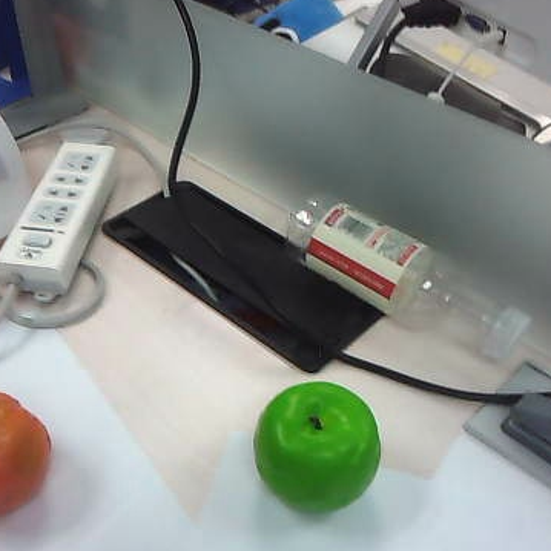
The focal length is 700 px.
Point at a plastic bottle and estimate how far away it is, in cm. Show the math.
Position in the image: (382, 264)
Opposite edges: (293, 210), (514, 346)
Span in the image = √((514 − 293)² + (346 − 210)²) = 259 px
Real span ≈ 21.0 cm
Depth = focal length × real span ÷ span in the image = 700 × 21.0 ÷ 259 = 56.8 cm
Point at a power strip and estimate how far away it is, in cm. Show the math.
Position in the image: (37, 260)
Opposite edges: (28, 203), (93, 231)
Span in the image = √((93 − 28)² + (231 − 203)²) = 71 px
Real span ≈ 6.1 cm
Depth = focal length × real span ÷ span in the image = 700 × 6.1 ÷ 71 = 60.1 cm
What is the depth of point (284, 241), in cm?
64.9
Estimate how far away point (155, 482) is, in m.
0.481
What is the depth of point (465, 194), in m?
0.535
